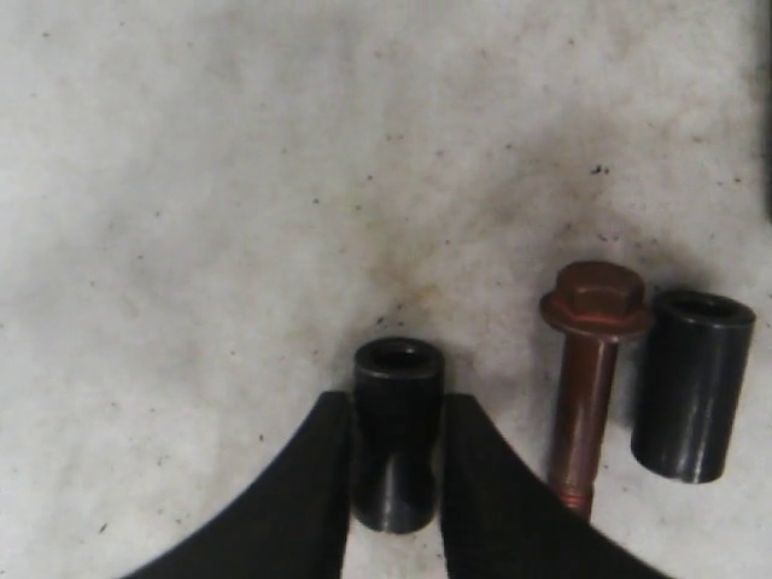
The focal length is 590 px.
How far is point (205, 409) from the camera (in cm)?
12.6
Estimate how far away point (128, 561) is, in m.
0.14
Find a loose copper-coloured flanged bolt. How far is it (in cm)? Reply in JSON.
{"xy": [588, 385], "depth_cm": 11.8}
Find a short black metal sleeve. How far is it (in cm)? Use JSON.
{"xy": [396, 465], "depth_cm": 11.0}
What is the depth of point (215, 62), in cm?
10.4
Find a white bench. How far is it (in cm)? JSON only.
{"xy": [181, 181], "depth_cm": 11.1}
